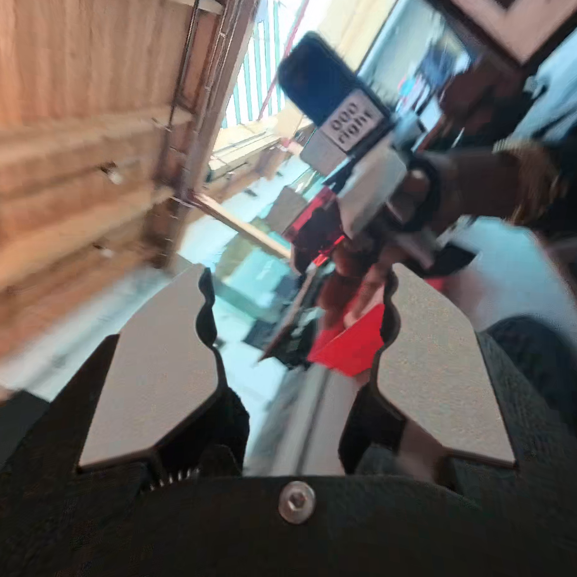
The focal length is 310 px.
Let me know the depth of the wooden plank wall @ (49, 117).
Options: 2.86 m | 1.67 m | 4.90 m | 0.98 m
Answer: 2.86 m
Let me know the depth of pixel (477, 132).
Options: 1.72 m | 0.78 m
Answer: 1.72 m
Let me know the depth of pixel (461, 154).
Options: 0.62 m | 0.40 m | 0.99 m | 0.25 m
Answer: 0.25 m
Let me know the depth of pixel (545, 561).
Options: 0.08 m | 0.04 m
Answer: 0.04 m
